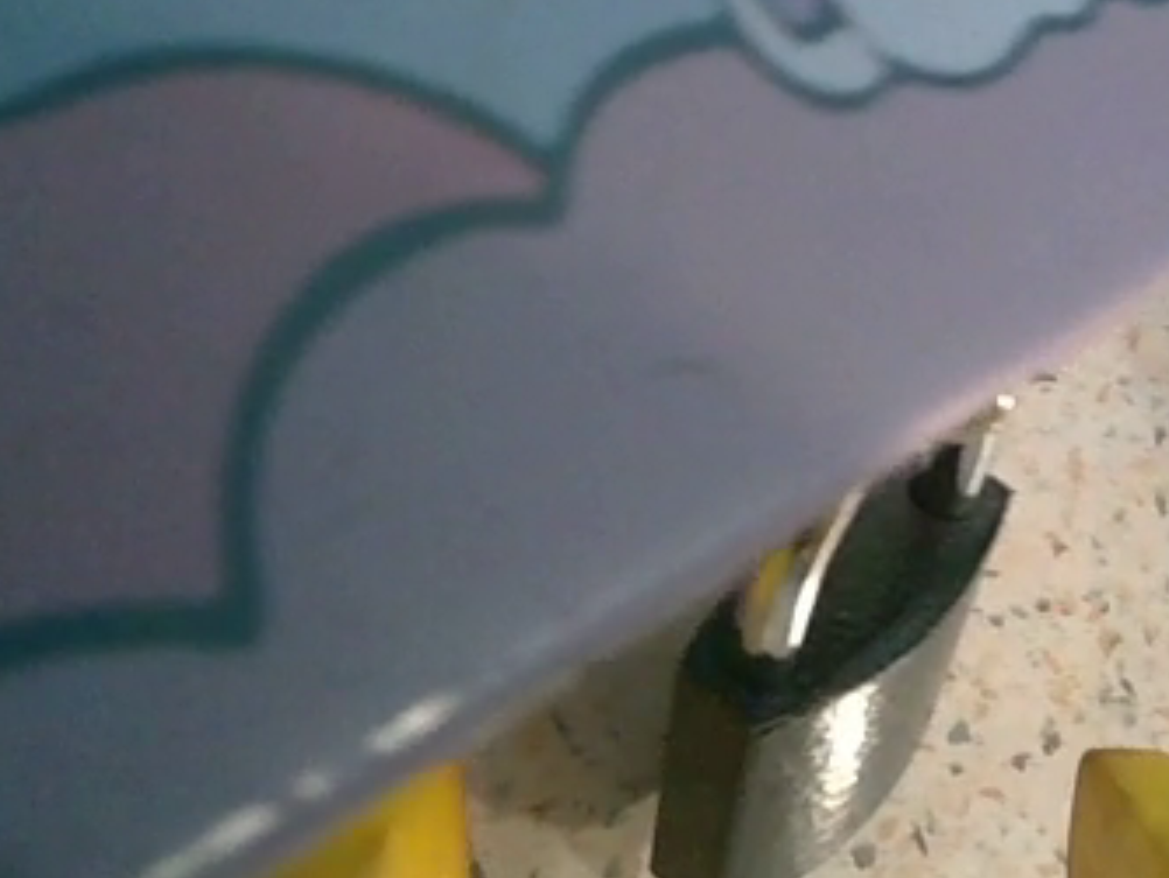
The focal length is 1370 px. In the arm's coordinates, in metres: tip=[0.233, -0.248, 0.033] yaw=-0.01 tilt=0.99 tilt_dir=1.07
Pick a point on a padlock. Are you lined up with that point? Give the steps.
Padlock: pixel (834, 694)
Going straight down, the gripper lands at: (725, 823)
Error right in the image ≈ 0.003 m
Error up in the image ≈ 0.008 m
Image right, in the arm's axes = (cos(yaw), sin(yaw)) = (cos(-0.01), sin(-0.01)) = (1.000, -0.010)
Image up, in the arm's axes = (-sin(yaw), cos(yaw)) = (0.010, 1.000)
Move = error right × image right + error up × image up = 0.003 × (1.000, -0.010) + 0.008 × (0.010, 1.000) = (0.003, 0.008) m
Target = tip + move = (0.233, -0.248) + (0.003, 0.008) = (0.236, -0.240) m
Length of the move = √(0.003² + 0.008²) = 0.009 m
Lined up (within 0.02 m)? 0.009 < 0.02, so yes
